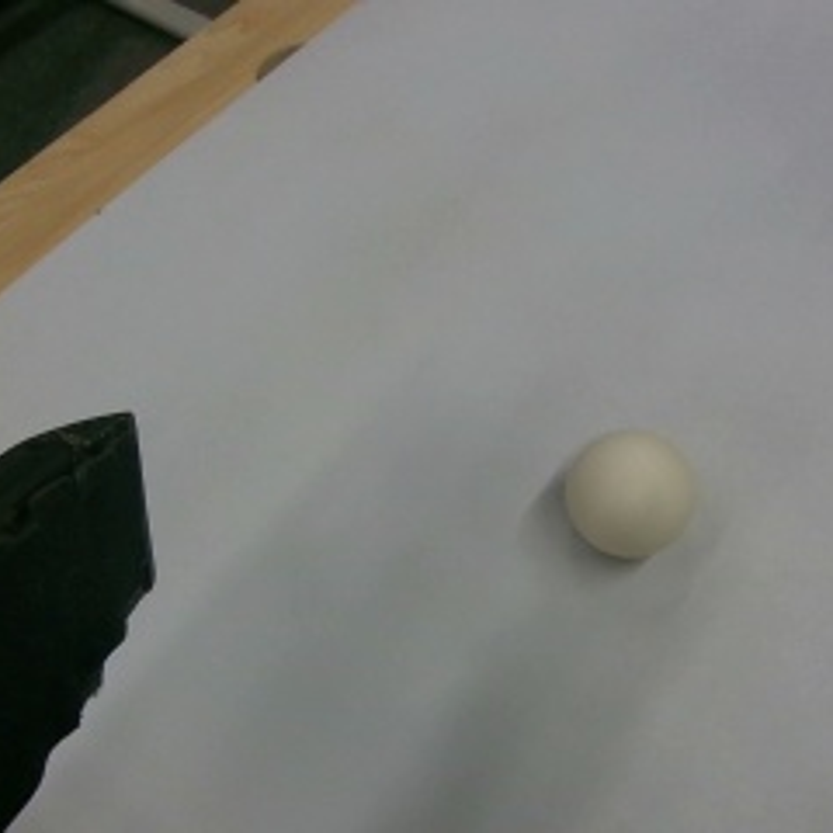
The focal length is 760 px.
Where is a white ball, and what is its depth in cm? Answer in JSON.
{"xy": [629, 477], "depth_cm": 22.4}
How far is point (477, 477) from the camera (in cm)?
27.0
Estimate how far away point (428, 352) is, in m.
0.30
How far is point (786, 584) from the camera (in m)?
0.24
